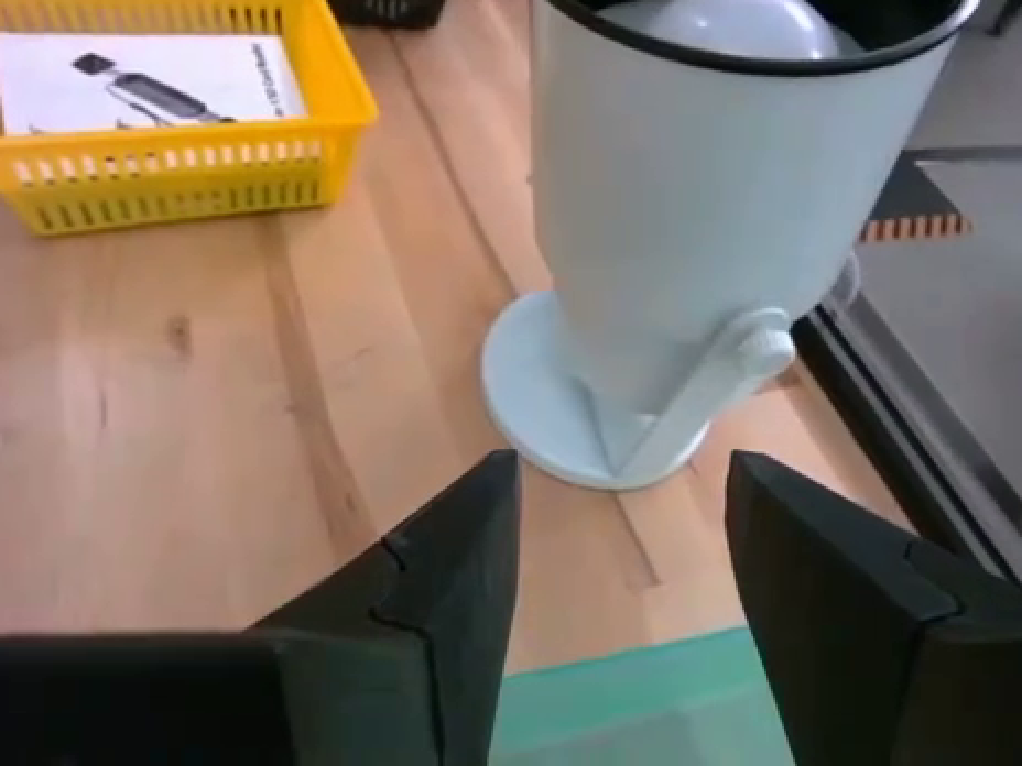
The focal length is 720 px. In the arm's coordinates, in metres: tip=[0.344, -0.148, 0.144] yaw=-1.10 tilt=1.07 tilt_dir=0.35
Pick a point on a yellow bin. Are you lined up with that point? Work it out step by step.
Yellow bin: pixel (115, 179)
Spot straight below the gripper: (497, 731)
Gap right in the image ≈ -0.170 m
Gap up in the image ≈ 0.180 m
Image right, in the arm's axes = (cos(yaw), sin(yaw)) = (cos(-1.10), sin(-1.10)) = (0.454, -0.891)
Image up, in the arm's axes = (-sin(yaw), cos(yaw)) = (0.891, 0.454)
Move = gap right × image right + gap up × image up = -0.170 × (0.454, -0.891) + 0.180 × (0.891, 0.454) = (0.083, 0.233) m
Target = tip + move = (0.344, -0.148) + (0.083, 0.233) = (0.427, 0.085) m
Distance to move = √(0.083² + 0.233²) = 0.247 m
Lined up (within 0.02 m)? 0.247 ≥ 0.02, so no
